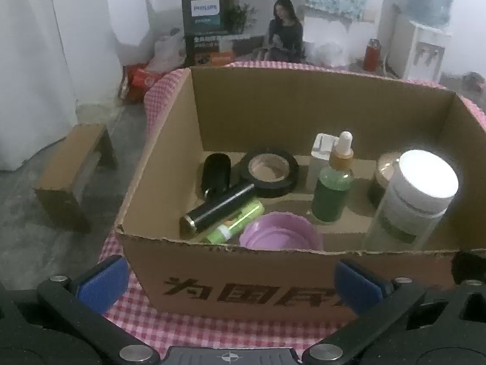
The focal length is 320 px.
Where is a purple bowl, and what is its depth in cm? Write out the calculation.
Pixel: (280, 232)
Opposite edges: (243, 230), (317, 231)
Size in the image = √((317 - 243)² + (231 - 230)²) = 74 px
Real size ≈ 6.8 cm
Depth = focal length · real size / size in the image = 320 · 6.8 / 74 = 29.4 cm
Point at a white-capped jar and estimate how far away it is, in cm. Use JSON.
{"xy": [412, 197], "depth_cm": 20.8}
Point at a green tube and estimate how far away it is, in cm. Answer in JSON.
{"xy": [239, 225], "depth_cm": 30.5}
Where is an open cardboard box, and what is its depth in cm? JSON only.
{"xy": [316, 288], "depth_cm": 19.6}
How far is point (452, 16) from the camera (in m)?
1.300
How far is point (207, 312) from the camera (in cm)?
24.2
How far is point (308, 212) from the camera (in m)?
0.325
